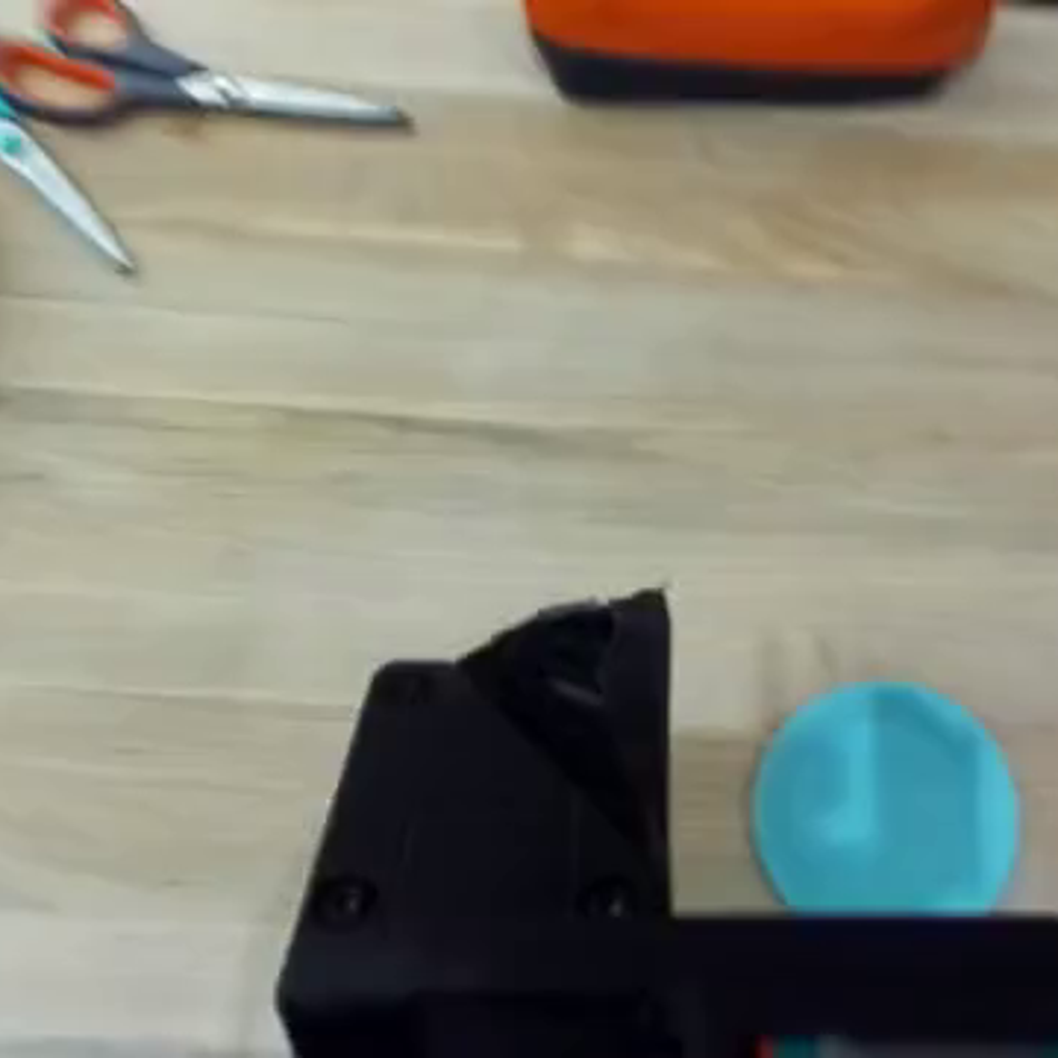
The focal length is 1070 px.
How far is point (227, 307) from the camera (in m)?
0.519
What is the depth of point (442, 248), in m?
0.534
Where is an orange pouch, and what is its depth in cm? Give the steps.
Pixel: (630, 48)
Edge pixels: (545, 51), (977, 51)
Apparent size = 977 - 545 = 432 px
True size: about 21.8 cm
Distance from the camera = focal length * true size / apparent size = 1070 * 21.8 / 432 = 54.0 cm
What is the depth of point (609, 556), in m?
0.495
